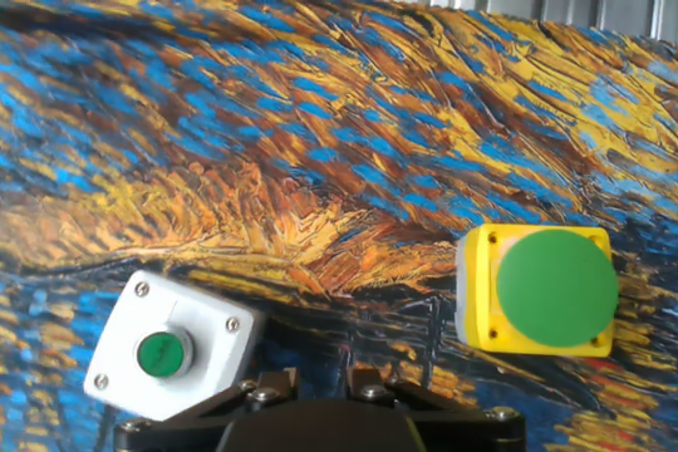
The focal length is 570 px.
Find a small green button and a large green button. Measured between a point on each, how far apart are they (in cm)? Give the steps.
Small green button: pixel (160, 350), depth: about 28.7 cm
Large green button: pixel (556, 276), depth: about 29.0 cm
Difference in the image plane: about 20.5 cm
Depth difference = 29.0 - 28.7 = 0.3 cm
Total distance = sqrt(difference in the image plane^2 + depth difference^2) = sqrt(20.5^2 + 0.3^2) = 20.5 cm
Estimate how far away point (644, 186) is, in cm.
38.3
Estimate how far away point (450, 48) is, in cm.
39.5
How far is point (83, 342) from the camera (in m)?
0.37
